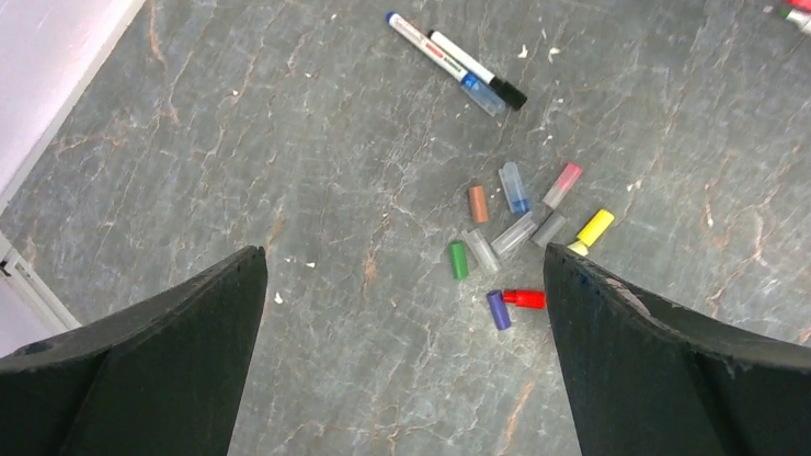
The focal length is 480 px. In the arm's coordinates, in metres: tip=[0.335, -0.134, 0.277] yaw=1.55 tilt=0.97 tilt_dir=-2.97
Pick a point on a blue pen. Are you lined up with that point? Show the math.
Blue pen: at (475, 87)
Where the gripper would land, going straight down: (490, 234)
Offset right in the picture ≈ -0.010 m
Offset up in the picture ≈ 0.125 m
Picture right, in the arm's axes = (cos(yaw), sin(yaw)) = (cos(1.55), sin(1.55)) = (0.021, 1.000)
Picture up, in the arm's axes = (-sin(yaw), cos(yaw)) = (-1.000, 0.021)
Move = offset right × picture right + offset up × picture up = -0.010 × (0.021, 1.000) + 0.125 × (-1.000, 0.021) = (-0.125, -0.007) m
Target = tip + move = (0.335, -0.134) + (-0.125, -0.007) = (0.210, -0.141) m
Distance to move = √((-0.125)² + (-0.007)²) = 0.125 m
Lined up (within 0.02 m)? 0.125 ≥ 0.02, so no
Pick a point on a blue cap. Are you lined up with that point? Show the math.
Blue cap: at (493, 297)
Where the gripper would land, going straight down: (490, 234)
Offset right in the picture ≈ 0.003 m
Offset up in the picture ≈ -0.052 m
Picture right, in the arm's axes = (cos(yaw), sin(yaw)) = (cos(1.55), sin(1.55)) = (0.021, 1.000)
Picture up, in the arm's axes = (-sin(yaw), cos(yaw)) = (-1.000, 0.021)
Move = offset right × picture right + offset up × picture up = 0.003 × (0.021, 1.000) + (-0.052) × (-1.000, 0.021) = (0.052, 0.002) m
Target = tip + move = (0.335, -0.134) + (0.052, 0.002) = (0.387, -0.132) m
Distance to move = √(0.052² + 0.002²) = 0.052 m
Lined up (within 0.02 m)? 0.052 ≥ 0.02, so no
